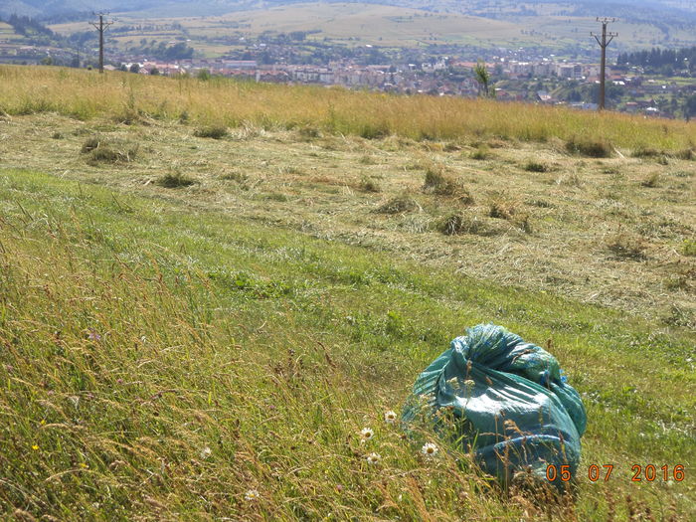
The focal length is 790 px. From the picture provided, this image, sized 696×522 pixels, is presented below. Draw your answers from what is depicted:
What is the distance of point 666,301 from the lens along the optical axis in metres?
8.17

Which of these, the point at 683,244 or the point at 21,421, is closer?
the point at 21,421

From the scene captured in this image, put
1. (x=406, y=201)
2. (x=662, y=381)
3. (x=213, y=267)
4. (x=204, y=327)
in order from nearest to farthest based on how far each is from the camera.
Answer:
(x=204, y=327), (x=662, y=381), (x=213, y=267), (x=406, y=201)

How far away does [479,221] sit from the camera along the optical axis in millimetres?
10750

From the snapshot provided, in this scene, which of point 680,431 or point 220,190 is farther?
point 220,190

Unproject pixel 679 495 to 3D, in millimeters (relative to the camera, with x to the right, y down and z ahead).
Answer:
(1730, 1224, 4141)

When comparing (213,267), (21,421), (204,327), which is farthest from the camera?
(213,267)

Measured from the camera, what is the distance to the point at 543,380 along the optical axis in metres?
4.43

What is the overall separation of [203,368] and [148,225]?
5.90m

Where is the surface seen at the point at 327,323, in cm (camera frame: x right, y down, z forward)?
(-17, 53, 674)

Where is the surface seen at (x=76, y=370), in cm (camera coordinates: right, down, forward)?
(-149, 60, 436)

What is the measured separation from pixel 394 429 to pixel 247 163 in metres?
11.9

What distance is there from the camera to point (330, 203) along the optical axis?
40.3ft

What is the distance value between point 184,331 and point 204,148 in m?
13.1

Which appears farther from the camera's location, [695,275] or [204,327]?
[695,275]

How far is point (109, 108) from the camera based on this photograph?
2228 cm

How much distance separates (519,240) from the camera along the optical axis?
1032 cm

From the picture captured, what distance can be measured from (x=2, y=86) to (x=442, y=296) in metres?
19.9

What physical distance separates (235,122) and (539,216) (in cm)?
1192

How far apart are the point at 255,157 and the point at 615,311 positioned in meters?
9.89

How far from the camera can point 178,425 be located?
12.0ft

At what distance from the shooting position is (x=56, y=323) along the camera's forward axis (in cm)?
469

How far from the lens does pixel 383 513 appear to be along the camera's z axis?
3328mm
